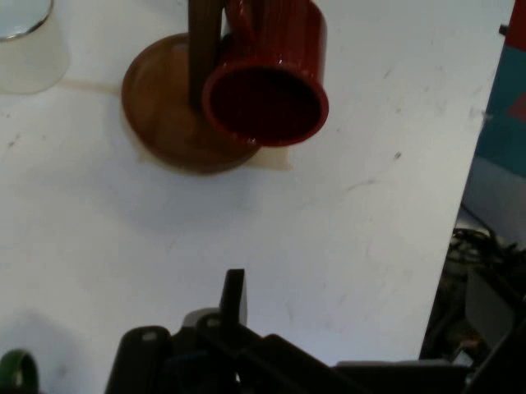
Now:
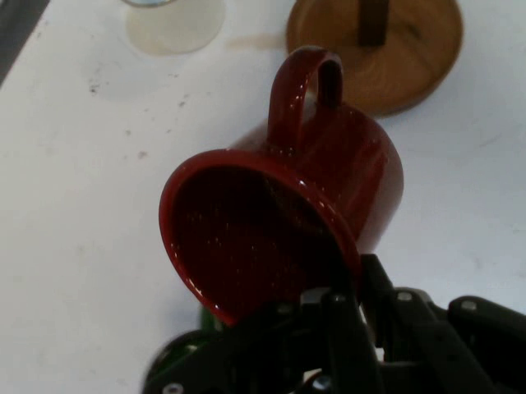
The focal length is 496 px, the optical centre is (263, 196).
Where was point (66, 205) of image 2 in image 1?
out of view
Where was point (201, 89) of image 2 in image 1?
[35, 132]
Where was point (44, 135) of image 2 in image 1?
out of view
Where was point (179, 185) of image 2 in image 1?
moved
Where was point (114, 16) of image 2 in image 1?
out of view
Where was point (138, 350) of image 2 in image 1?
out of view
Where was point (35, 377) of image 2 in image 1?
out of view
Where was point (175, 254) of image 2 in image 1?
moved
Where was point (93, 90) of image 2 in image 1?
out of view
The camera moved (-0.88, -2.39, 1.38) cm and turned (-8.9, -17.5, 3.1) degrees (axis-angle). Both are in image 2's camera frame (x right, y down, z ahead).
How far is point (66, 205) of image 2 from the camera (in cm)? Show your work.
Same point in image 1: out of view, so can't triangulate
Depth by eye ≈ 46.8 cm
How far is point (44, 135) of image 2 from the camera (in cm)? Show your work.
Same point in image 1: out of view, so can't triangulate
Depth by eye ≈ 49.4 cm
